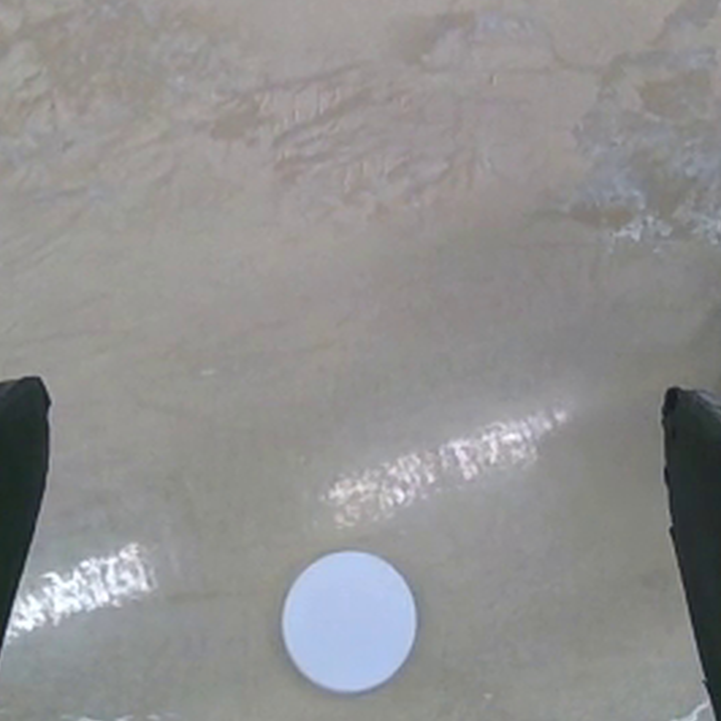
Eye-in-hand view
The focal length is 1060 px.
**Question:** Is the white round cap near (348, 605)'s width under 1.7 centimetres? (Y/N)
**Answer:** N

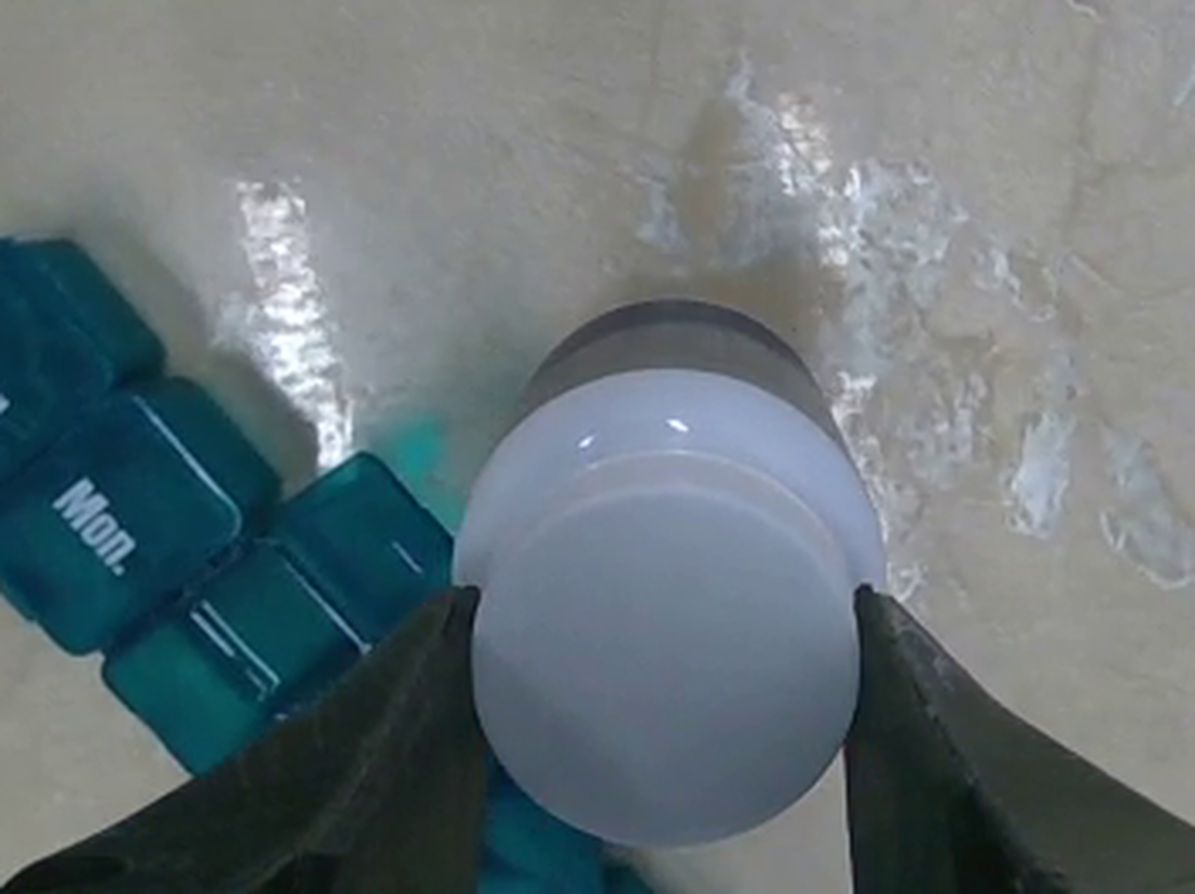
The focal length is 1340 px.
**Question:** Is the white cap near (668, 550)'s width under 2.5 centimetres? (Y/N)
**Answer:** N

